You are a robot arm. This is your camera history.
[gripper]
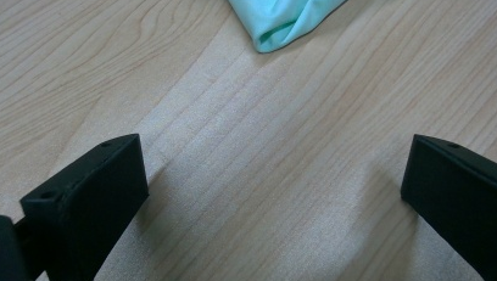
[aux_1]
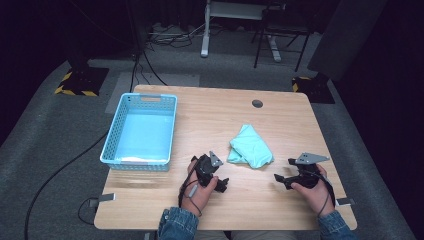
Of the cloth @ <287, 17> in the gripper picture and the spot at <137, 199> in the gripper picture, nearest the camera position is the spot at <137, 199> in the gripper picture.
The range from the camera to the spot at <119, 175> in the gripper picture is 7 cm.
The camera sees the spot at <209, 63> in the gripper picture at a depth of 12 cm.
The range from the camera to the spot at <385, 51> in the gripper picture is 12 cm.
